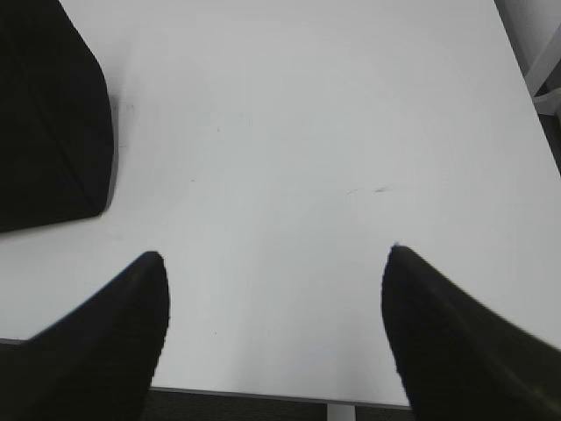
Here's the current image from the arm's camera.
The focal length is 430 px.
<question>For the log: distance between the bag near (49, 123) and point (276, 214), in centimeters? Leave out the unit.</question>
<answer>17.9</answer>
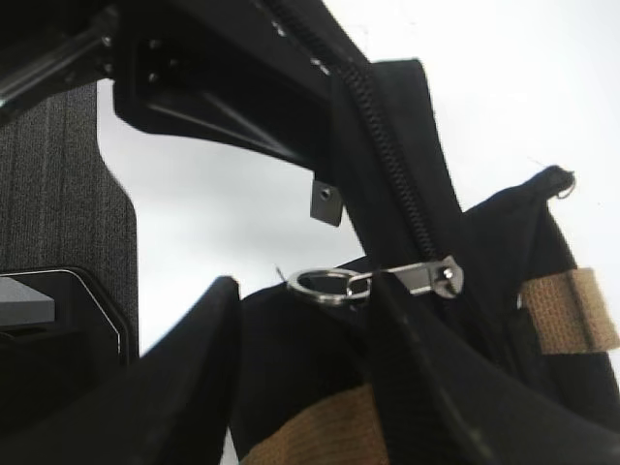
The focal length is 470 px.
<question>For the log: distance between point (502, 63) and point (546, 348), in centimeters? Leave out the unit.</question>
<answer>32.4</answer>
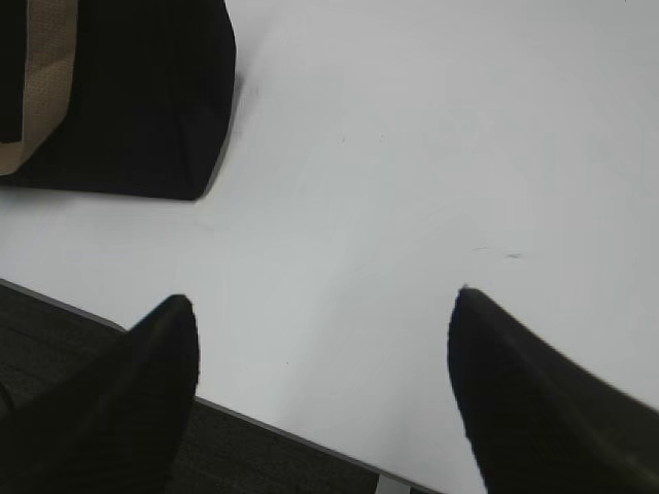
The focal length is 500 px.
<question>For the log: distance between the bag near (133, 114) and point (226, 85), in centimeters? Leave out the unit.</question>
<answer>8.6</answer>
